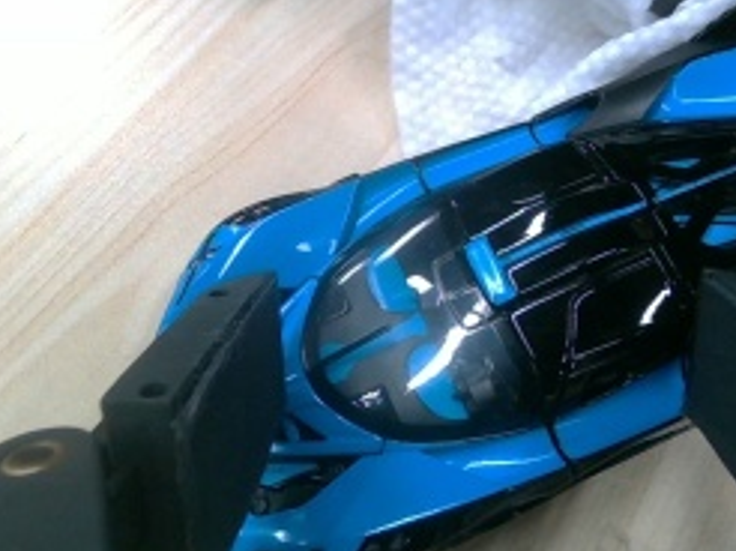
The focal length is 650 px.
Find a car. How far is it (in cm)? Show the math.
Position in the image: (489, 268)
Edges: (492, 133), (647, 447)
Size in the image = √((647 - 492)² + (447 - 133)²) = 350 px
Real size ≈ 6.1 cm
Depth = focal length · real size / size in the image = 650 · 6.1 / 350 = 11.3 cm
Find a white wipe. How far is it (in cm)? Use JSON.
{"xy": [528, 25], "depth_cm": 14.4}
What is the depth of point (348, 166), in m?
0.148
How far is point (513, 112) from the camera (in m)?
0.144
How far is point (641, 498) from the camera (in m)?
0.117
